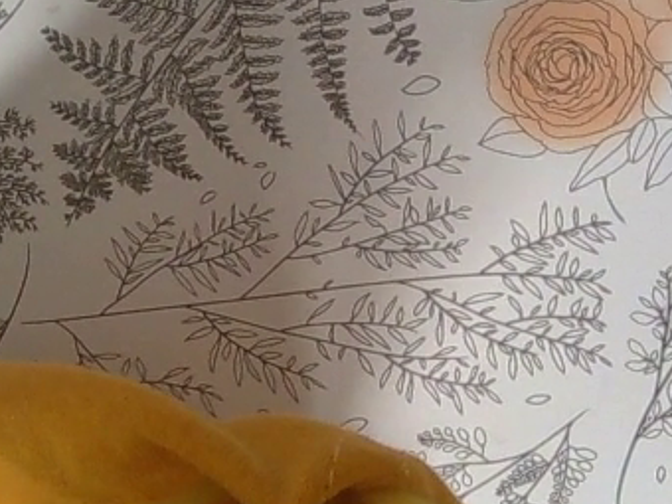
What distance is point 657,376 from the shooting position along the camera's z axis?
0.196 metres

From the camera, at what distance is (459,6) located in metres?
0.194

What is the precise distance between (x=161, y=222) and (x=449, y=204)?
77 mm

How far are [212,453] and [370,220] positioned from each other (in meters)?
0.118

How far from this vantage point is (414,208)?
19.9 centimetres

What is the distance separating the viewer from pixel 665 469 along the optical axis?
19.8cm

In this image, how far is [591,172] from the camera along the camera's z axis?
19.4 cm

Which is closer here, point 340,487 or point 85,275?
point 340,487

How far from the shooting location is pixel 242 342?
0.207 m

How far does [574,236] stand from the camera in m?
0.196

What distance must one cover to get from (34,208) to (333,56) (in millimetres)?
93

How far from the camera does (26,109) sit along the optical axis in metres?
0.209

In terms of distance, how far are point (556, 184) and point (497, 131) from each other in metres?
0.020

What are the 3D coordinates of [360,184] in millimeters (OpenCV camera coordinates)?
(6, -18, 200)

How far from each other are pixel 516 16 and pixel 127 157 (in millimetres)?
108

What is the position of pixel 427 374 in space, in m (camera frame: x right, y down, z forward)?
(0.023, 0.031, 0.202)

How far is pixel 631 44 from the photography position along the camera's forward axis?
19.1 cm

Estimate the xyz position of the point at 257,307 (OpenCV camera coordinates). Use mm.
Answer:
(-21, 15, 206)

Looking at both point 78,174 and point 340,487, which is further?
point 78,174

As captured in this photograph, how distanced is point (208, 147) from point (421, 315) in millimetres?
71

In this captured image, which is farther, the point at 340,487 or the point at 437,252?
the point at 437,252
